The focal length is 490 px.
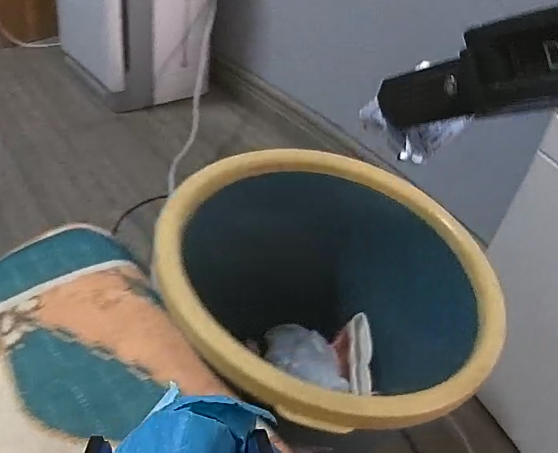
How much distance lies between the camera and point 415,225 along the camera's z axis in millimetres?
426

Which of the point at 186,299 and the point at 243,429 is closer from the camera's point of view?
the point at 243,429

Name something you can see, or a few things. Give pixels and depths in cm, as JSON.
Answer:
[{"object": "sachet", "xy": [419, 142], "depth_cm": 17.0}, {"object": "yellow-rimmed teal trash bin", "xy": [340, 408], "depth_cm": 24.5}]

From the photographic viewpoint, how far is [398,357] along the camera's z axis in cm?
46.1

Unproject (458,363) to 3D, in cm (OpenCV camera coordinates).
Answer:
(13.4, 9.2, 33.2)

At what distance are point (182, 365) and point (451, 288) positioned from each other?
23.5cm

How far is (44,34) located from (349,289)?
135.7cm

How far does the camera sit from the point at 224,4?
40.72 inches

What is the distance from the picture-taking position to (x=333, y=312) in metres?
0.52

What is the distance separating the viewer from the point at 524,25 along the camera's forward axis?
0.293 feet

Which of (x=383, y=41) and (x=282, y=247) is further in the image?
(x=383, y=41)

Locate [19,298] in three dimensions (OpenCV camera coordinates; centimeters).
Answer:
(-17.1, 4.3, 29.0)

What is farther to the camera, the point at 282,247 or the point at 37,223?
the point at 37,223

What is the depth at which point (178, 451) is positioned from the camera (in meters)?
0.09

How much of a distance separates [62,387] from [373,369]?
1.085ft

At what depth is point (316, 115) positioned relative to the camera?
943 mm

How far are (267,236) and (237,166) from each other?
77 mm

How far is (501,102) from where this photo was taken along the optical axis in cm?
9.9
